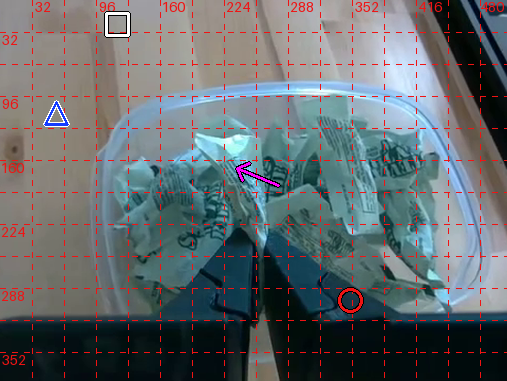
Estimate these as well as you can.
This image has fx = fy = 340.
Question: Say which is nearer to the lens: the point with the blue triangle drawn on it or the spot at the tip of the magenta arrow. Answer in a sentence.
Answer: The spot at the tip of the magenta arrow is nearer the lens.

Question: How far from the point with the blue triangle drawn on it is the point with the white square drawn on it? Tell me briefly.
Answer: Around 6.4 centimetres.

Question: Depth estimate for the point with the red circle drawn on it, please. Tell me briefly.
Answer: Around 6.3 centimetres.

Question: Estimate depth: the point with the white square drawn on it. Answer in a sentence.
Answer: Its depth is about 18.5 centimetres.

